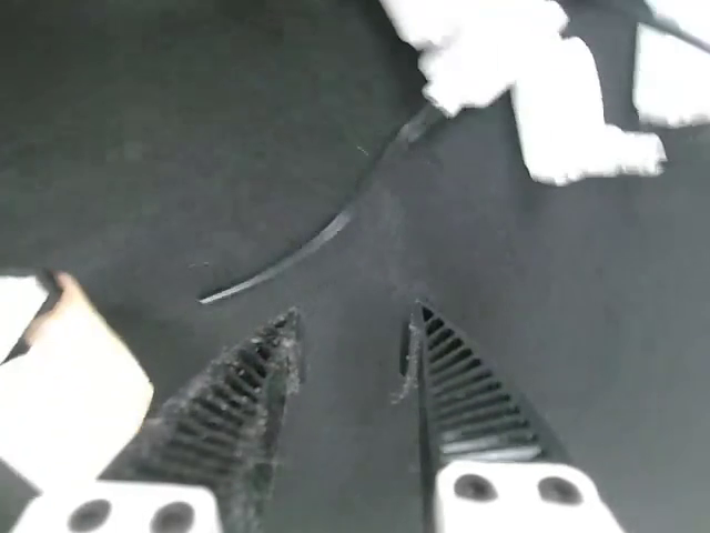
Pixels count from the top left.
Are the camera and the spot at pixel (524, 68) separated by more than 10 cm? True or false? true
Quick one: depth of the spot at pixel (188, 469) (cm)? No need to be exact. approximately 8 cm
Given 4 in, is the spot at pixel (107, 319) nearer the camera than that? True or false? false
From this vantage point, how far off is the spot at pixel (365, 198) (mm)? approximately 215 mm
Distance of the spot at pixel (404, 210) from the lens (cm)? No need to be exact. approximately 22 cm
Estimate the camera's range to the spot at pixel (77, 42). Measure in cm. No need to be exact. approximately 17 cm
